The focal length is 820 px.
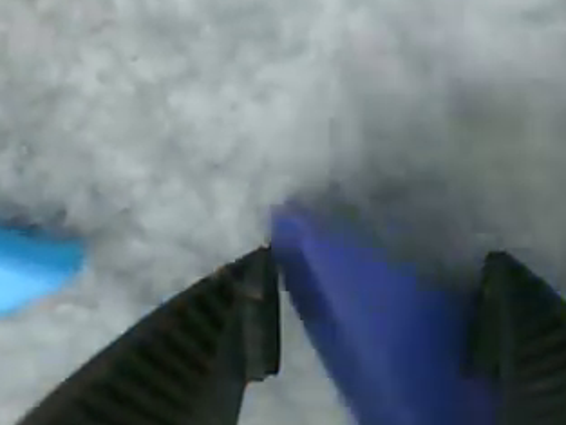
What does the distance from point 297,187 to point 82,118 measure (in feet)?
0.106

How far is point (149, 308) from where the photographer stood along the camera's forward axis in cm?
13.2

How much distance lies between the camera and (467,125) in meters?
0.114

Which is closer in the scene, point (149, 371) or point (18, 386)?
point (149, 371)

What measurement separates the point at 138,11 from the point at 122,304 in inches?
1.88

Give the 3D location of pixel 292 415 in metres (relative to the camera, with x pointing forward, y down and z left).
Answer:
(0.141, 0.034, -0.002)

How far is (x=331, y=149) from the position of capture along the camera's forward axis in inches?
4.63

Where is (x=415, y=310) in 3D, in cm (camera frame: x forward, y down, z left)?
(12.0, 1.4, -1.9)

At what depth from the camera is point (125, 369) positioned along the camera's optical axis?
0.100 meters

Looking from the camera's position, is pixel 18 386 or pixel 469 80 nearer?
pixel 469 80

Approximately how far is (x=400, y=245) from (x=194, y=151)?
0.034 m

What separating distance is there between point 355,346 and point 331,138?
2.9cm

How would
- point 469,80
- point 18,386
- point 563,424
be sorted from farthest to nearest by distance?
point 18,386 → point 469,80 → point 563,424

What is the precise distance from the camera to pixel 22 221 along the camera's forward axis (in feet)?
0.411

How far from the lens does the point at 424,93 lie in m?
0.112

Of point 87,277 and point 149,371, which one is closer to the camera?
point 149,371

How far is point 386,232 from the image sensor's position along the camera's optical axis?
0.404 feet

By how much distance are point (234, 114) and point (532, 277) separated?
0.157 ft

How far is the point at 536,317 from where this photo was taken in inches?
4.22

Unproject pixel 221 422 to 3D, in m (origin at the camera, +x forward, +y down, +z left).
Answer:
(0.105, 0.026, 0.008)

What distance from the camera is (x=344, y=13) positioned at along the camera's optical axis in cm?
10.7

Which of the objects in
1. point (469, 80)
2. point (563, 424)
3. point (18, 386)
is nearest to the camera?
point (563, 424)

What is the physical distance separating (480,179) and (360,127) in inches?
0.76
